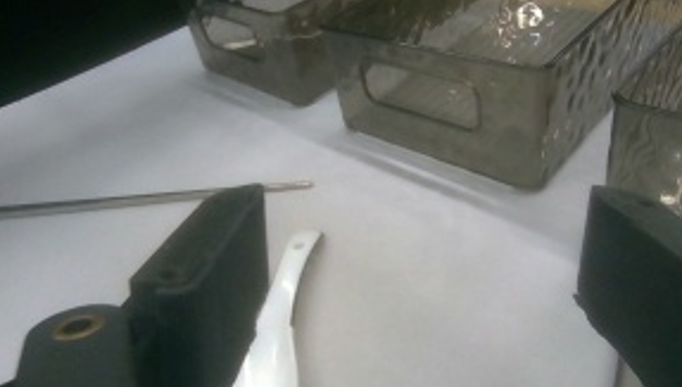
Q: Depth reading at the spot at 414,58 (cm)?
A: 27.7
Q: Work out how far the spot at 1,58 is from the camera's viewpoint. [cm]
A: 59.7
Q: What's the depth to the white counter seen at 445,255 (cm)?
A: 26.0
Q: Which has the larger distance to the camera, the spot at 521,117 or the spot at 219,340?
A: spot at 521,117
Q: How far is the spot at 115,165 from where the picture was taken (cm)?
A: 39.5
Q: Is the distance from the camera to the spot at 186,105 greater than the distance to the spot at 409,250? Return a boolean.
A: true
